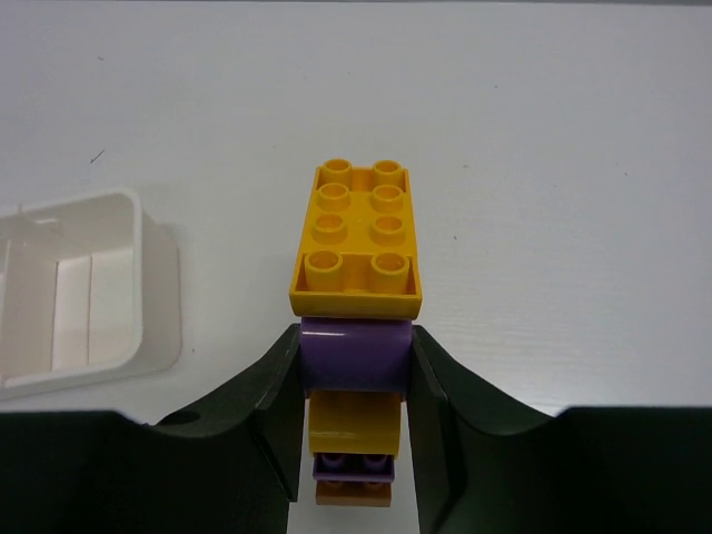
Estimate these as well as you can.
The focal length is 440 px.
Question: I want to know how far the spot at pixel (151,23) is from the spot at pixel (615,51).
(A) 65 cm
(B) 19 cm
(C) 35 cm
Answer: C

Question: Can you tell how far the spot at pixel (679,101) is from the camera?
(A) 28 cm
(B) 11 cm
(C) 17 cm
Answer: A

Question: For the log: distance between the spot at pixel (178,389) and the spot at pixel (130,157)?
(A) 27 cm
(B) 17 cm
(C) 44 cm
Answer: B

